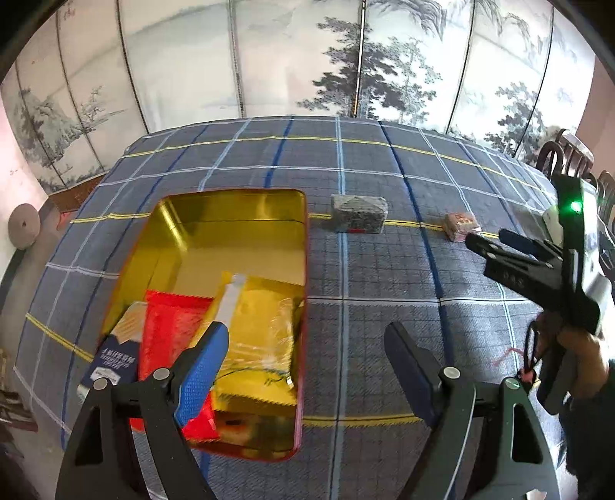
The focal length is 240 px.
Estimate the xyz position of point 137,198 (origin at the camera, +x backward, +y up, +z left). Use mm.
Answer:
(-318, 107, 288)

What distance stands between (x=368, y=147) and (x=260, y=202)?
0.261 meters

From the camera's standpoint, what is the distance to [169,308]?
154 mm

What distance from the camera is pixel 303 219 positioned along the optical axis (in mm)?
262

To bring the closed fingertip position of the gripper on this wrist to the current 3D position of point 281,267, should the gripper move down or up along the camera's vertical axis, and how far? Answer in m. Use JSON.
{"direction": "up", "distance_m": 0.028}

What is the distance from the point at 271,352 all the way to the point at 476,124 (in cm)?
133.3

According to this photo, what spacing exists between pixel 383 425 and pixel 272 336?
119 millimetres

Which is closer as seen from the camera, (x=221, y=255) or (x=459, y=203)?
(x=221, y=255)

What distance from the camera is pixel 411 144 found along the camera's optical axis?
41.2cm

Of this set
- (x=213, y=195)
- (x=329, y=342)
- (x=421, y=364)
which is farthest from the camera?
(x=213, y=195)

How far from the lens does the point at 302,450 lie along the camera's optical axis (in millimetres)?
140

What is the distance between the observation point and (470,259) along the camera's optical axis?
0.246 meters

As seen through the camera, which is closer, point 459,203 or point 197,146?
point 459,203

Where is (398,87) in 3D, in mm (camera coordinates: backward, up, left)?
(-731, 719, -379)

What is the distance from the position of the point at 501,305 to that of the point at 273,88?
3.385 feet

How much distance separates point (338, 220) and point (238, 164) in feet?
0.700

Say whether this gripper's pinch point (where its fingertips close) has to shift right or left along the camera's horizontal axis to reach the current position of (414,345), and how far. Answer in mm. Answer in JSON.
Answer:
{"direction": "right", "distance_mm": 44}

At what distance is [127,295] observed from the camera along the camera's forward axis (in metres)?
0.182

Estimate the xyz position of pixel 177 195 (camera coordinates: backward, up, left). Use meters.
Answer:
(-0.237, 0.076, 0.148)

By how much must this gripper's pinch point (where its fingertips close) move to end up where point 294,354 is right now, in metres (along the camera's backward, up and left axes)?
(-0.013, -0.025, 0.008)

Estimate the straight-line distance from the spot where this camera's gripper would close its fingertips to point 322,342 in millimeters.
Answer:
75

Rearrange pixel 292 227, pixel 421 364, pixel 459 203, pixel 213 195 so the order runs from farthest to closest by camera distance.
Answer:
pixel 459 203 → pixel 292 227 → pixel 213 195 → pixel 421 364

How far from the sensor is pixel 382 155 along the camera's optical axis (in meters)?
0.376

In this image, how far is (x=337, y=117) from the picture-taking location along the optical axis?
481 mm

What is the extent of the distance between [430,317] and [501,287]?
126 mm

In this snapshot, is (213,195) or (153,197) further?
(153,197)

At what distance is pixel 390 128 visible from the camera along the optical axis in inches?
18.04
